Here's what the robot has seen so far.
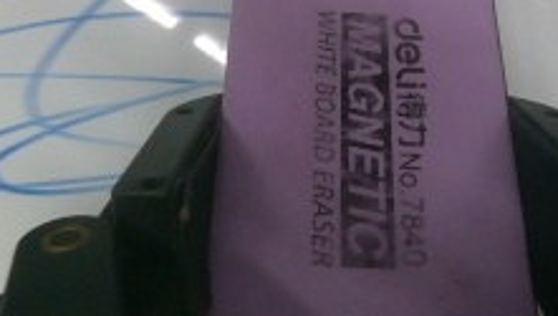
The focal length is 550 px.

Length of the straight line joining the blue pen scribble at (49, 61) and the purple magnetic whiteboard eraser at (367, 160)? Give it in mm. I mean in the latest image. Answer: approximately 86 mm
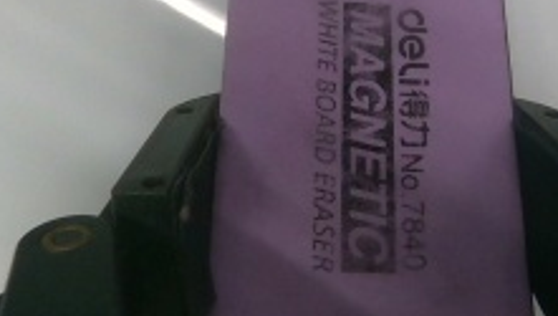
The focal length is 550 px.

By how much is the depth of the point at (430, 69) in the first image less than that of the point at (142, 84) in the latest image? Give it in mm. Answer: 38 mm
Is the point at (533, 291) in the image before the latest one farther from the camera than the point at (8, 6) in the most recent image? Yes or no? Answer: no
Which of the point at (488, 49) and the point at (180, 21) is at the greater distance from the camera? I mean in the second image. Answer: the point at (180, 21)
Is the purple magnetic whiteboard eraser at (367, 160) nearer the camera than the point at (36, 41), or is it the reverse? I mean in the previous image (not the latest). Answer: the purple magnetic whiteboard eraser at (367, 160)
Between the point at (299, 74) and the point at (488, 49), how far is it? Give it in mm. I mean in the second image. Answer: approximately 30 mm
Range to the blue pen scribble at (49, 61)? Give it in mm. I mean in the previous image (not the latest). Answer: approximately 130 mm
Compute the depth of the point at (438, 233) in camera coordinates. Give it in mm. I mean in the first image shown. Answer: approximately 78 mm
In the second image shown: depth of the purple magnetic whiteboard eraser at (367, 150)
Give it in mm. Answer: approximately 80 mm
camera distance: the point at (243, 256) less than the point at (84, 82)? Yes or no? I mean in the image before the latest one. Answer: yes
